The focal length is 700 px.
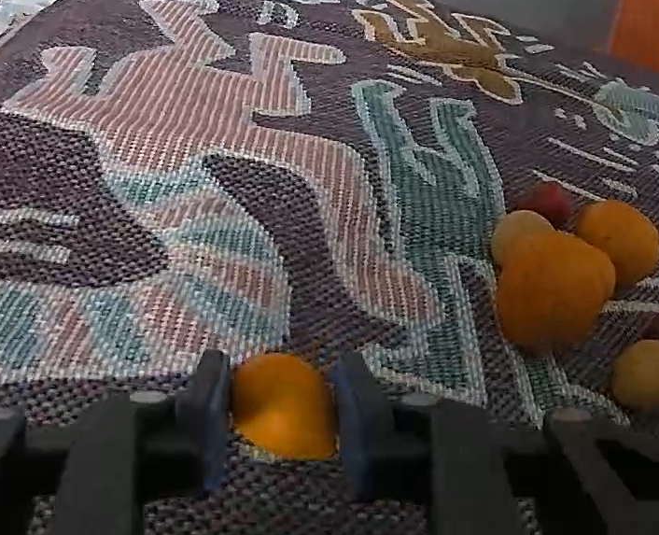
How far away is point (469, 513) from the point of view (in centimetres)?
7.5

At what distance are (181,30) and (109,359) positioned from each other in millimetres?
253

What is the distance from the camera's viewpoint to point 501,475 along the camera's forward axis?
0.271 ft

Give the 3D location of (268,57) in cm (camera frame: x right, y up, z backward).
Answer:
(-3.4, 11.7, -37.6)

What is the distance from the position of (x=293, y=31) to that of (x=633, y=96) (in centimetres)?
26.0

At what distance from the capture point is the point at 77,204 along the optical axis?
236 millimetres

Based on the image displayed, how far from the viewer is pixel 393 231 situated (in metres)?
0.27

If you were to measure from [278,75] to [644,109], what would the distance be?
27.7 centimetres

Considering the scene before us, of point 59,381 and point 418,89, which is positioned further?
point 418,89

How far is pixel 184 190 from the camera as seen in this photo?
0.25 metres

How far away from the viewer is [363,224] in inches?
10.55

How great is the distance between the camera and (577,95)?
44.5 cm

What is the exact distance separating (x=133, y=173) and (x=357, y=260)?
0.295 ft

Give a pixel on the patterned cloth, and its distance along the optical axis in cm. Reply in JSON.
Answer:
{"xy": [127, 178], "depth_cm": 25.1}

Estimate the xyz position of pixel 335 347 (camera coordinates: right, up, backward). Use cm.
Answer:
(0.2, -2.5, -21.5)

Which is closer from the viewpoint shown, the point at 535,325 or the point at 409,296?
the point at 535,325

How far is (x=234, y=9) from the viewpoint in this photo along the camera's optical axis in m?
0.42
